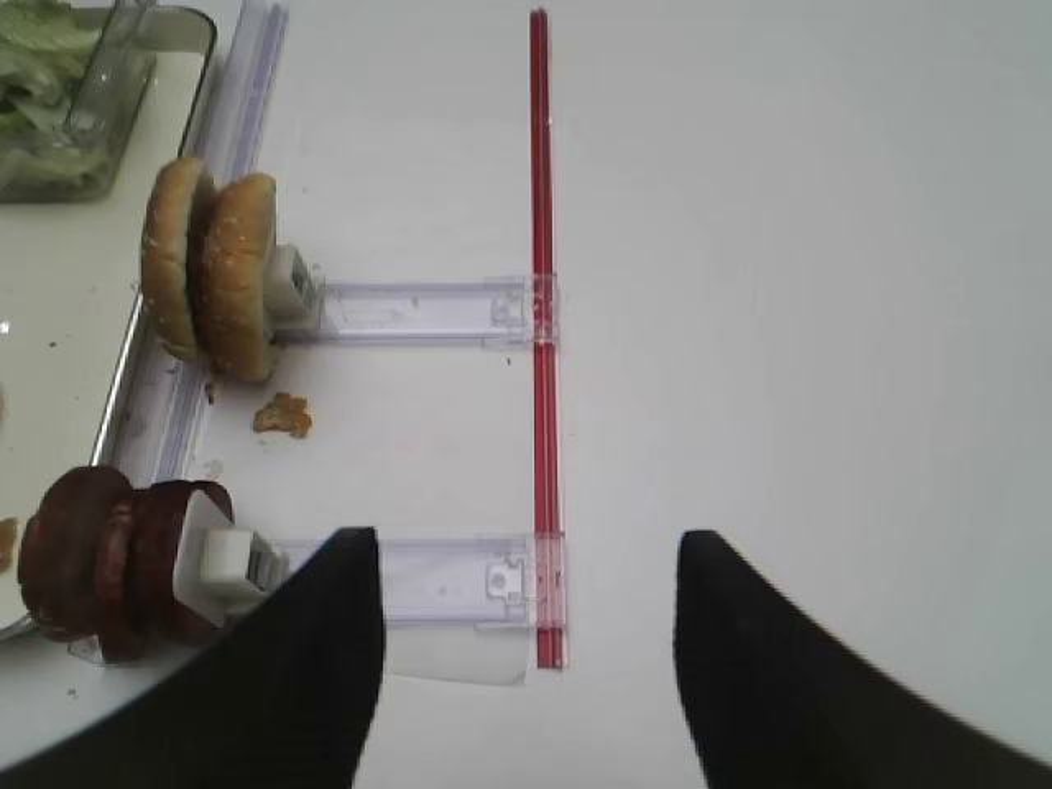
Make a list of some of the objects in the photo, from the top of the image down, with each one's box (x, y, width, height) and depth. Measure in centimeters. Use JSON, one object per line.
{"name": "clear plastic lettuce container", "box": [0, 0, 155, 202], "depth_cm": 43.5}
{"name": "green lettuce", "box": [0, 0, 107, 186], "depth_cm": 43.7}
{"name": "metal tray", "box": [0, 7, 217, 634], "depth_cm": 47.7}
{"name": "red stick", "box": [531, 10, 33, 659], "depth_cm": 35.4}

